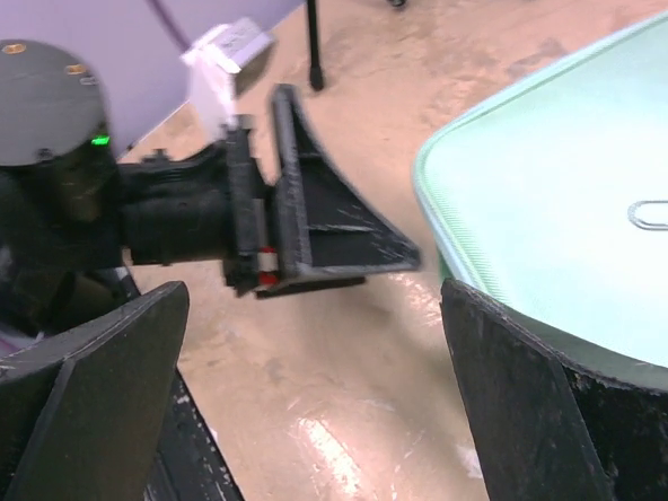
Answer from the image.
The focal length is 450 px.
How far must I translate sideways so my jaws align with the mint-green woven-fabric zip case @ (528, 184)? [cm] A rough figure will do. Right 12 centimeters
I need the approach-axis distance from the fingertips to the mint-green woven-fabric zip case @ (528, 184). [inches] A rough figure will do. 4 inches
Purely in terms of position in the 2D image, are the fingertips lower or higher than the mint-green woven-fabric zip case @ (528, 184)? Lower
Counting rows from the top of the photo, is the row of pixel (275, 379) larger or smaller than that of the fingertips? Larger
